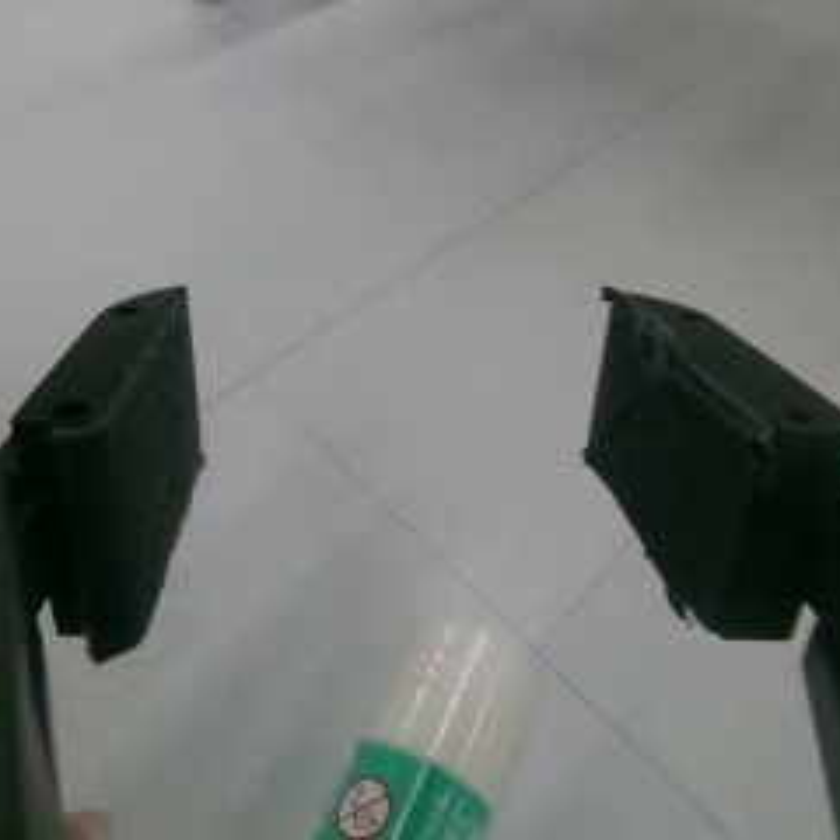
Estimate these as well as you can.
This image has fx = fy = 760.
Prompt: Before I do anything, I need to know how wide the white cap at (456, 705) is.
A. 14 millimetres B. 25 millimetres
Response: B

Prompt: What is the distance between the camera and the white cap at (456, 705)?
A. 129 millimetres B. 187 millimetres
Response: A

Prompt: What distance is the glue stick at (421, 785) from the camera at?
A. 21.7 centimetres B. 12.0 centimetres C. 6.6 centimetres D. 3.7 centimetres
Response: B

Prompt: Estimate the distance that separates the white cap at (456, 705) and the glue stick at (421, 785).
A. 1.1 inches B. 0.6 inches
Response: B

